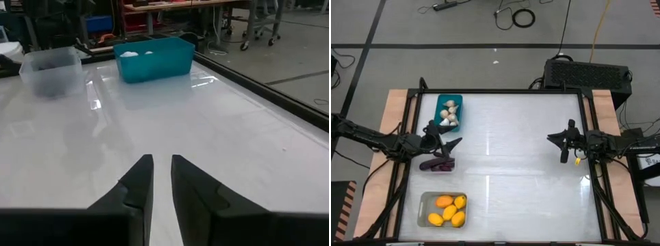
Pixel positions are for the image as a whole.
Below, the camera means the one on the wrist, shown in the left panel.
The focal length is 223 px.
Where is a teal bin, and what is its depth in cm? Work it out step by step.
Location: (152, 65)
Opposite edges: (117, 64), (193, 54)
Size in pixels = √((193 − 117)² + (64 − 54)²) = 77 px
Real size ≈ 18.1 cm
Distance = focal length × real size ÷ size in pixels = 223 × 18.1 ÷ 77 = 52.4 cm
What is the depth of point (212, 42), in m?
3.83
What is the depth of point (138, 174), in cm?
8.0
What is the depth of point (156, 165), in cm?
29.3
